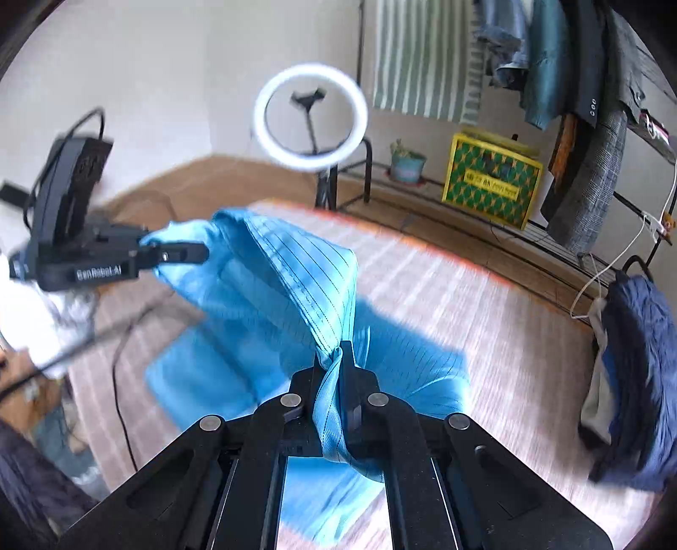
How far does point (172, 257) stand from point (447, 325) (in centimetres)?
35.2

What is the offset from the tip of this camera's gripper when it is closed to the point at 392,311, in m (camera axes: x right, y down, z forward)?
(0.081, 0.007, 0.242)

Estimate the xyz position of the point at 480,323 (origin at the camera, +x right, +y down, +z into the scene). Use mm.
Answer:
(218, 64, 348)

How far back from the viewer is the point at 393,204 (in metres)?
1.310

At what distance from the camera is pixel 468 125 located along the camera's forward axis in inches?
30.01

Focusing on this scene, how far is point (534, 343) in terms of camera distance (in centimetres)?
31.1

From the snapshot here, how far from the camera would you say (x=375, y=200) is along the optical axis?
4.408 feet

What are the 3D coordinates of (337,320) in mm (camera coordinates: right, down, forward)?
(1, 17, 115)

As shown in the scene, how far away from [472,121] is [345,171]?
58.9cm

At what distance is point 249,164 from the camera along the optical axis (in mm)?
1947

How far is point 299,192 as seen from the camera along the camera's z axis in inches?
57.58

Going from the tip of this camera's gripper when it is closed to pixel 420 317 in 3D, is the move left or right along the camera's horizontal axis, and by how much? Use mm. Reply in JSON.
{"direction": "right", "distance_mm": 122}

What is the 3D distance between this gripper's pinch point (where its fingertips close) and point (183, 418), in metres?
0.224

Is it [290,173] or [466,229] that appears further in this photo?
[290,173]

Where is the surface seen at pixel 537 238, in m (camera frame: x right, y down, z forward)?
(0.778, -0.165, 0.776)

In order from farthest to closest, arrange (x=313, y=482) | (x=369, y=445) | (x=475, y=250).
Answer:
(x=475, y=250)
(x=313, y=482)
(x=369, y=445)

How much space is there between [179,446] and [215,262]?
0.624ft

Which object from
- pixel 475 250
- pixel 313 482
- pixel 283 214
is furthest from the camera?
pixel 475 250

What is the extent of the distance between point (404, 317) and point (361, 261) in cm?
14.3

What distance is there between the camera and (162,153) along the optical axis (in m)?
1.952

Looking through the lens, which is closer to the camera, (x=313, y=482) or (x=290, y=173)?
(x=313, y=482)

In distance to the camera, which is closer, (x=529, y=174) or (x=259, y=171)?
(x=529, y=174)

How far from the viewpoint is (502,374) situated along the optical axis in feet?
0.914

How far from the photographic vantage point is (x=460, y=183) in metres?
0.809

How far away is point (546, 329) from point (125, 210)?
7.720ft

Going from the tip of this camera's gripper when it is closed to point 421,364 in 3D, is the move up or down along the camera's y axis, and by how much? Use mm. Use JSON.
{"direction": "down", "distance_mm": 43}

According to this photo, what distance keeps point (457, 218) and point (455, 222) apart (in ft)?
0.079
